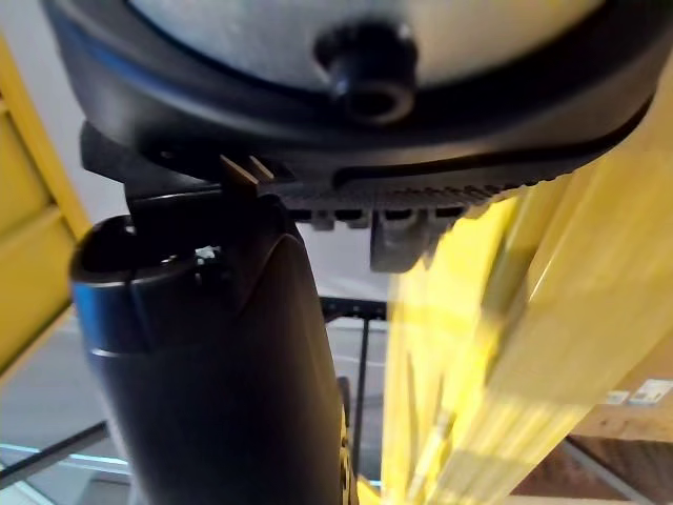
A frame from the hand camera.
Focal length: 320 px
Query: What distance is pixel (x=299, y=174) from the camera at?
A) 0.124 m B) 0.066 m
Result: B) 0.066 m
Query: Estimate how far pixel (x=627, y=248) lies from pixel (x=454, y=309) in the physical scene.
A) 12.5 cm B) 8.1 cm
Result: B) 8.1 cm
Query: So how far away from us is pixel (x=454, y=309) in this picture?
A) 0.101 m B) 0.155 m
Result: B) 0.155 m
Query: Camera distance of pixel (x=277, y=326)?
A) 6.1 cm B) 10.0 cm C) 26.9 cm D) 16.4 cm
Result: A) 6.1 cm
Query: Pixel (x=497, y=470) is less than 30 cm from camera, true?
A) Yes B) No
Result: A) Yes
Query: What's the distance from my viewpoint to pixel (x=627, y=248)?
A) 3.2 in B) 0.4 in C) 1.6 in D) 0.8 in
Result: A) 3.2 in
